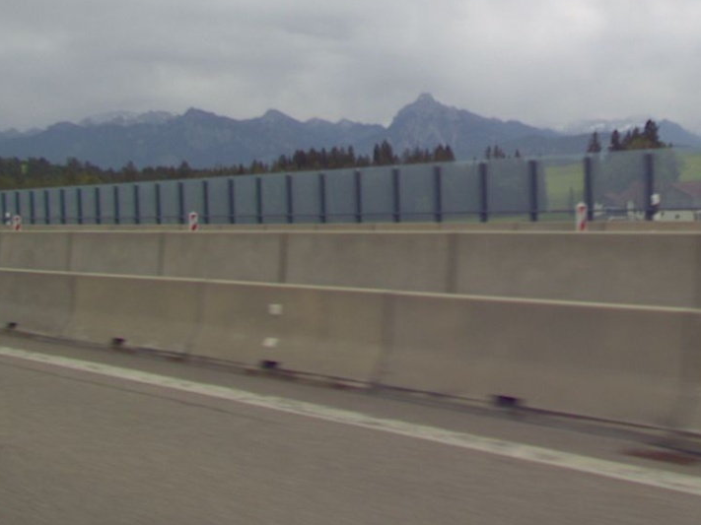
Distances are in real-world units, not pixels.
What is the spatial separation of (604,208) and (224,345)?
15.6m

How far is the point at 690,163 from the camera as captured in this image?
2359 cm

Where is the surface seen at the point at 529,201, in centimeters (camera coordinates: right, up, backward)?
(515, 170, -2769)

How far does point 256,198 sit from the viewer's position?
127ft

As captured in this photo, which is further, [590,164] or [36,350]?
[590,164]

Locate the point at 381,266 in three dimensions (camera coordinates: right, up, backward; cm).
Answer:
(37, -4, -1102)

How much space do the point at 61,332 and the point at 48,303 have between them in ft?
2.50

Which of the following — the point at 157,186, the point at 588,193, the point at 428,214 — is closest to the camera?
the point at 588,193

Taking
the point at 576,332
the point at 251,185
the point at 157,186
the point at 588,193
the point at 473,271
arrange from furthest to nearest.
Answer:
the point at 157,186 > the point at 251,185 > the point at 588,193 > the point at 473,271 > the point at 576,332

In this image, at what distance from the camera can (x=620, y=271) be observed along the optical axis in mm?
8521

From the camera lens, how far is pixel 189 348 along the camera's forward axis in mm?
10643

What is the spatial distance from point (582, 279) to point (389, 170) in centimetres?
2411

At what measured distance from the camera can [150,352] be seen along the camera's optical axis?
1120cm

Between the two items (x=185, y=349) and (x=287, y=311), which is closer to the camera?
(x=287, y=311)

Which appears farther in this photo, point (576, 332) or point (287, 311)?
point (287, 311)

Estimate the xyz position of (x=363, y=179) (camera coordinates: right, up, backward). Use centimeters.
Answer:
(50, 272, -3340)

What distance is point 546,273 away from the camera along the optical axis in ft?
30.2

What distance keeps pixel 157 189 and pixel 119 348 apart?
33.8m

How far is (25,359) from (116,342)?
96 cm

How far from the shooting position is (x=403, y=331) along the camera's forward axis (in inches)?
326

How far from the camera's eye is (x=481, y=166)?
2916 cm

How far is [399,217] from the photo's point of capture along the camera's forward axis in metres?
32.1

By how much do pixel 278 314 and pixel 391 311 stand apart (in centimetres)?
161
